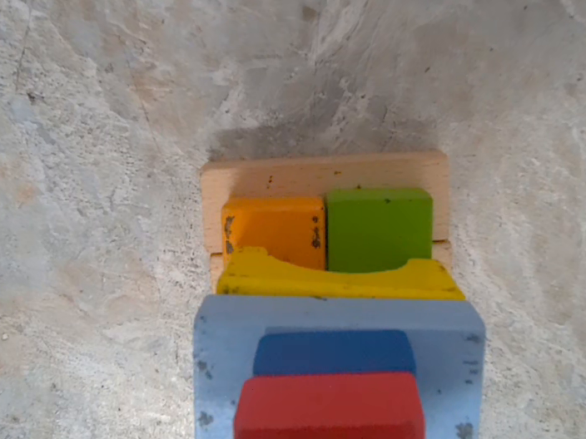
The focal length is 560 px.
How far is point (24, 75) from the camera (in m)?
0.174
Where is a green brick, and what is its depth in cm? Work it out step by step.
Location: (381, 220)
Opposite edges: (328, 230), (432, 230)
Apparent size = 432 − 328 = 104 px
Real size ≈ 2.9 cm
Depth = focal length × real size / apparent size = 560 × 2.9 / 104 = 15.6 cm
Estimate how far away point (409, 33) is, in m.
0.177
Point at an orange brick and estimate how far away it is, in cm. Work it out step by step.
Location: (275, 224)
Opposite edges: (223, 233), (325, 233)
Apparent size = 325 − 223 = 102 px
Real size ≈ 2.8 cm
Depth = focal length × real size / apparent size = 560 × 2.8 / 102 = 15.4 cm
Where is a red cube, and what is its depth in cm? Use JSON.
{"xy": [325, 431], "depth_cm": 8.6}
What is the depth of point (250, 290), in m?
0.128
